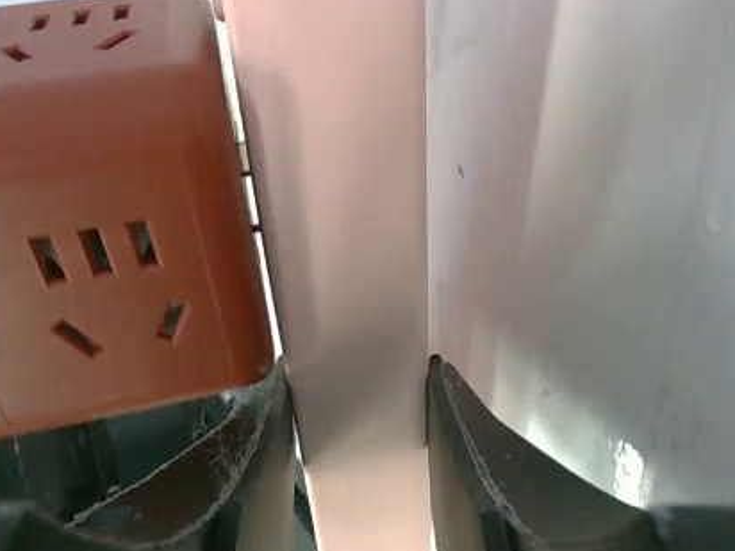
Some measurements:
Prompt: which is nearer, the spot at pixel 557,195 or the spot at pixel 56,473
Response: The spot at pixel 557,195

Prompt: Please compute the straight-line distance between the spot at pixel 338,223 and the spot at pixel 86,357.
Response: Roughly 42 mm

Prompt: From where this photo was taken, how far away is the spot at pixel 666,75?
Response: Roughly 100 mm

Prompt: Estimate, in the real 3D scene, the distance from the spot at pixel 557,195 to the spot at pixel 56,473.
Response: Roughly 362 mm

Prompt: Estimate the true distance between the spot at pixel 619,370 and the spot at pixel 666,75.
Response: Roughly 50 mm

